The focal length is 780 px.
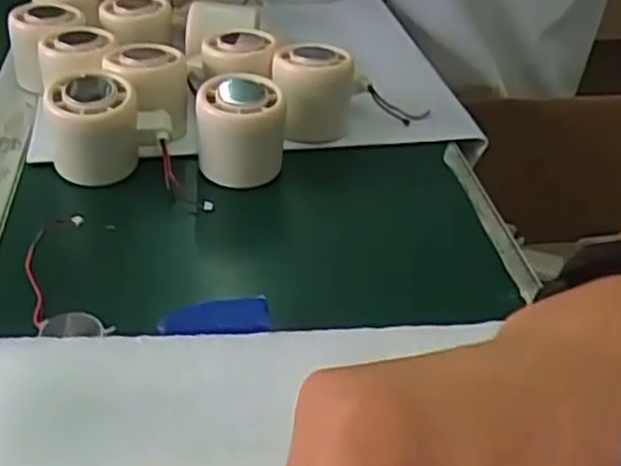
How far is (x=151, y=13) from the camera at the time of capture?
1.998ft

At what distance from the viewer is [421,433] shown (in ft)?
0.63

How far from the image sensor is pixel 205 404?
1.030ft

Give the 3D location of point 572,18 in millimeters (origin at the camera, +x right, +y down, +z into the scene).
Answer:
(268, -220, 809)

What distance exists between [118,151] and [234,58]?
112 millimetres

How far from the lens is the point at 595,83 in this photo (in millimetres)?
1519

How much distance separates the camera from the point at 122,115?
0.47m

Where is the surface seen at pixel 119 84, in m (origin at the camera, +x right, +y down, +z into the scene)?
(-0.121, -0.093, 0.485)

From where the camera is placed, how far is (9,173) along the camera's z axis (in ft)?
1.64

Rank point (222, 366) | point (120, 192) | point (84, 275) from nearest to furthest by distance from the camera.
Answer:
point (222, 366) < point (84, 275) < point (120, 192)

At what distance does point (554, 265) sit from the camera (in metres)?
0.89

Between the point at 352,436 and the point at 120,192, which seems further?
the point at 120,192

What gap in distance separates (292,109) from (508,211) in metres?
0.42

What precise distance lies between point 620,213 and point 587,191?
54 mm

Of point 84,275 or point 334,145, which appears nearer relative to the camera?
point 84,275

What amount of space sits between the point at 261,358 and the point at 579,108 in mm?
595

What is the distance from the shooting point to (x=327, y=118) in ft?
1.79

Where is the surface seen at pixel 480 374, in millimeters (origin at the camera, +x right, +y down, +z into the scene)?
(46, 38, 212)

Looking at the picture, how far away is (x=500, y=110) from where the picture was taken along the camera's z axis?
792mm

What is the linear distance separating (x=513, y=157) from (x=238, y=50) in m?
0.39

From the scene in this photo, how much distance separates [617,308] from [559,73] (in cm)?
67.5

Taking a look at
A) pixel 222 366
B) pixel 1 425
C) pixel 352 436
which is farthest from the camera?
pixel 222 366

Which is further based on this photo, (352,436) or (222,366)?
(222,366)
